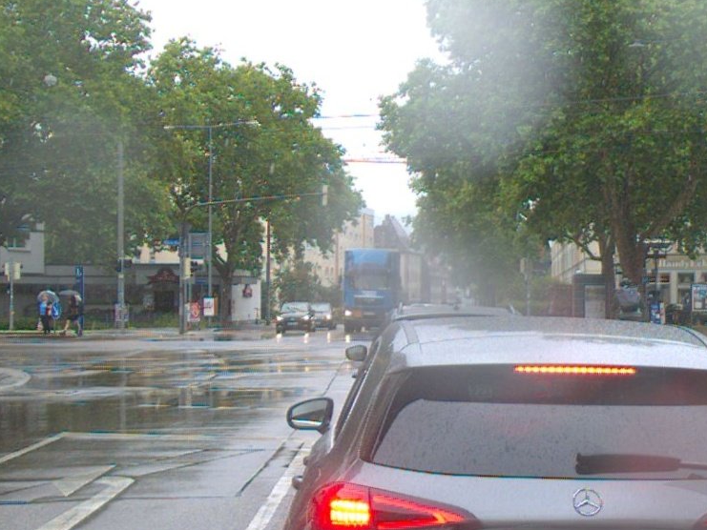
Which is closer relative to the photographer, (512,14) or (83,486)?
(83,486)

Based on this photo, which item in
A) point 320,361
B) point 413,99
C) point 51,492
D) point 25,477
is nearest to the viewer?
point 320,361

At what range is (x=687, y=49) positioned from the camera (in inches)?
2738

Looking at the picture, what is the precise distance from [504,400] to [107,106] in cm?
7801

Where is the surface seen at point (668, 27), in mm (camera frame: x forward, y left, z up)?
(58600, -12065, 8709)

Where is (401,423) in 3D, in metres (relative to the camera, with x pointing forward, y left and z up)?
(4.25, -0.13, -0.42)

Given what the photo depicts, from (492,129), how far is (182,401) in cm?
1973

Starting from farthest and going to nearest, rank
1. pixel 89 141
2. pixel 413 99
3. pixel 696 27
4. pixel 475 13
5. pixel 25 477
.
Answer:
pixel 89 141 > pixel 413 99 > pixel 475 13 > pixel 696 27 > pixel 25 477

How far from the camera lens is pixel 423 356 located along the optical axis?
4268 millimetres

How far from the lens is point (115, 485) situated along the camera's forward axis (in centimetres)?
1304

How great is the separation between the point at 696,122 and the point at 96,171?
1320 inches

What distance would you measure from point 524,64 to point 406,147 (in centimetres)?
591

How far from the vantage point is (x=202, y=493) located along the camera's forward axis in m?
12.5

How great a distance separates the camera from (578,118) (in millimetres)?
61462

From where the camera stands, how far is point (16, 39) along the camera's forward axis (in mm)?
80114

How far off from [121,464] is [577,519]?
11.1m

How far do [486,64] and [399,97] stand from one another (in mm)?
4084

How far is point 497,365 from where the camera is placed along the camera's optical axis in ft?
13.8

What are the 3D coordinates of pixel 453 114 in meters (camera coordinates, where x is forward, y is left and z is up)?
(66.58, -4.34, 6.18)

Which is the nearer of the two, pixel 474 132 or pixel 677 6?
pixel 677 6

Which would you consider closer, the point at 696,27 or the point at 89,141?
the point at 696,27

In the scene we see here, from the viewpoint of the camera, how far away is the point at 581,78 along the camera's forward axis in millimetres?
61138

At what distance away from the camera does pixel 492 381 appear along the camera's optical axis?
4.17 meters
